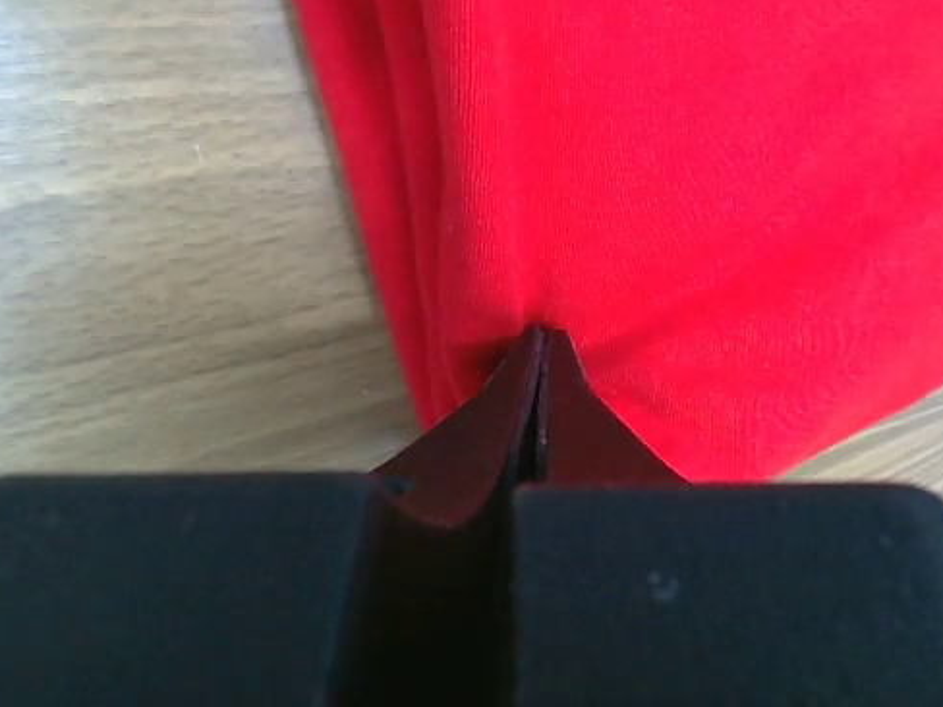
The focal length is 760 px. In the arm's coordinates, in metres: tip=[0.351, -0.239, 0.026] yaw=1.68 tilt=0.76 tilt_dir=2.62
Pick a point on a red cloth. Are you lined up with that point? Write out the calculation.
Red cloth: at (731, 84)
Where the gripper would land if lowered straight down: (535, 342)
Gap right in the picture: about 0.043 m
Gap up in the picture: about 0.050 m
Picture right, in the arm's axes = (cos(yaw), sin(yaw)) = (cos(1.68), sin(1.68)) = (-0.109, 0.994)
Picture up, in the arm's axes = (-sin(yaw), cos(yaw)) = (-0.994, -0.109)
Move = gap right * picture right + gap up * picture up = 0.043 * (-0.109, 0.994) + 0.050 * (-0.994, -0.109) = (-0.054, 0.037) m
Target = tip + move = (0.351, -0.239) + (-0.054, 0.037) = (0.297, -0.202) m
Distance to move = sqrt((-0.054)^2 + 0.037^2) = 0.065 m
Lined up (within 0.02 m)? 0.065 >= 0.02, so no
